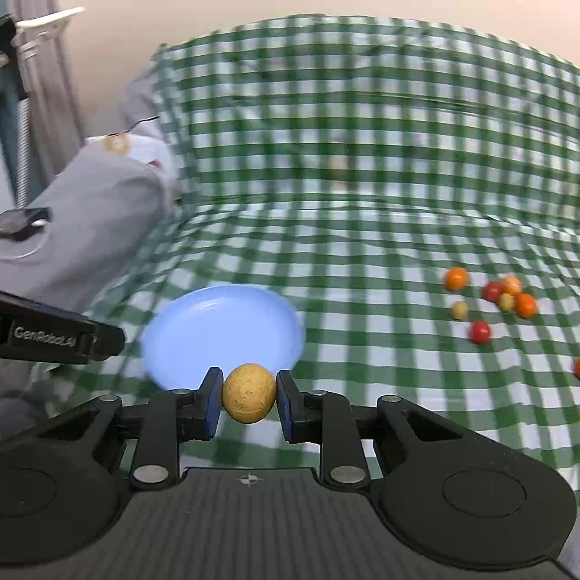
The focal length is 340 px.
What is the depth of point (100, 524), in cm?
4.0
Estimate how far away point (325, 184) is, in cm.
69.1
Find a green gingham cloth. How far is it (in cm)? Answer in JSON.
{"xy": [358, 158], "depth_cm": 64.0}
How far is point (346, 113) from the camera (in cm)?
59.5
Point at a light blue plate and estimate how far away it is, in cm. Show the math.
Pixel: (226, 327)
Opposite edges: (142, 348), (302, 320)
Apparent span = √((302 − 142)² + (348 − 320)²) = 162 px
True span ≈ 20.0 cm
Distance from the camera = focal length × true span ÷ apparent span = 340 × 20.0 ÷ 162 = 42.0 cm
